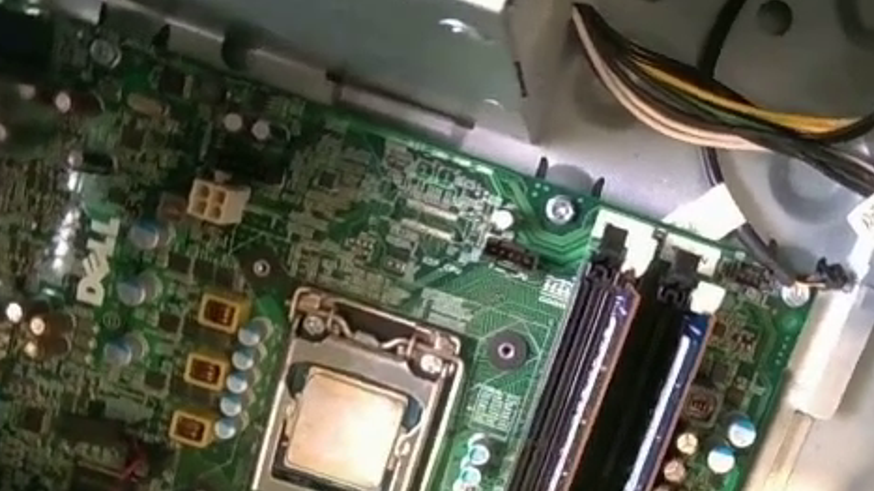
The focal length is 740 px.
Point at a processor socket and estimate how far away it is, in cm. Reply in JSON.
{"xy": [350, 433], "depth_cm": 21.9}
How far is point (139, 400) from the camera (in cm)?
22.3
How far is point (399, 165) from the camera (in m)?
0.208
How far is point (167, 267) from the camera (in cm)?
21.4
